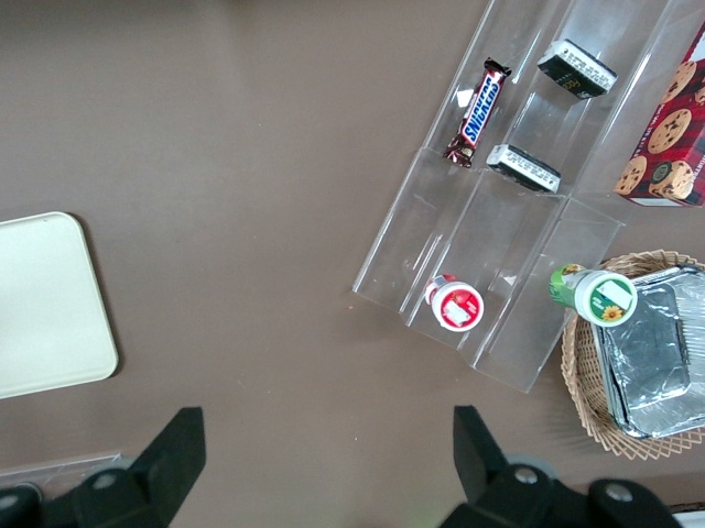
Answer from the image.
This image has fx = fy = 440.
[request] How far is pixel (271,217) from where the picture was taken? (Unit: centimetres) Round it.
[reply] about 61 cm
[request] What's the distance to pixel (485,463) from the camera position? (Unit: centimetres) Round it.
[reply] about 11 cm
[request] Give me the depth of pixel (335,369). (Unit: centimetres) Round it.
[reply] about 65 cm
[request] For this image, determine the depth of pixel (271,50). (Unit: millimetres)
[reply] about 579 mm
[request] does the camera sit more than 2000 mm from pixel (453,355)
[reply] no
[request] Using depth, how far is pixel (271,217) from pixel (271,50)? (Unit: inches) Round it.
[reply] about 9 in
